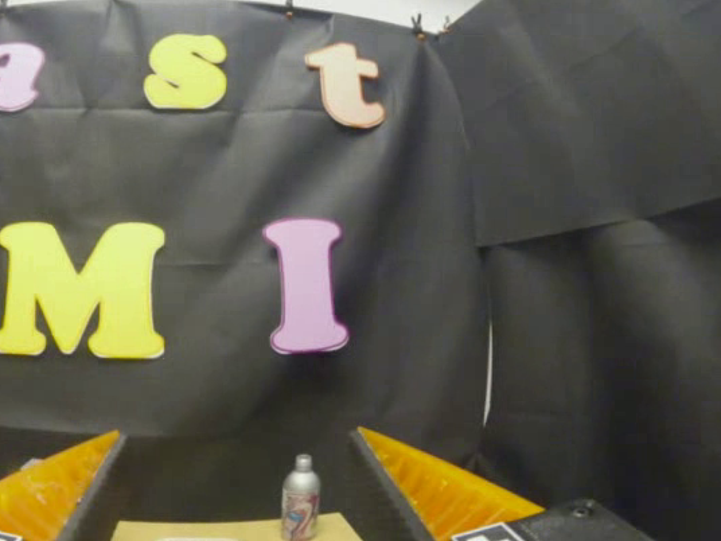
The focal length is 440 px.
Input: which is deeper pixel (140,409) or pixel (316,182)
A: pixel (140,409)
B: pixel (316,182)
Output: B
Input: I'd like the distance from the camera to pixel (202,168).
A: 2.830 metres
B: 0.828 metres
C: 0.448 metres
D: 1.531 metres
Output: B
Input: Pixel (2,154) is how far from the camera?
A: 0.643 metres
B: 1.387 metres
C: 0.298 metres
Output: A
Input: Check: pixel (272,128) nearer than 1.2 metres to camera?
A: No
B: Yes
Output: B
Input: Pixel (152,96) — depth?
A: 0.805 metres
B: 0.475 metres
Output: A
Input: What's the length of the vector from pixel (202,168) to pixel (2,154)?
A: 0.454 metres
B: 0.719 metres
Output: A
Input: Report the point-to-point distance between pixel (316,182) and pixel (140,409).
A: 0.640 metres
B: 1.347 metres
C: 2.836 metres
Output: A
Input: please estimate depth for pixel (139,255)
A: 2.111 metres
B: 0.741 metres
C: 1.489 metres
D: 1.051 metres
Output: B
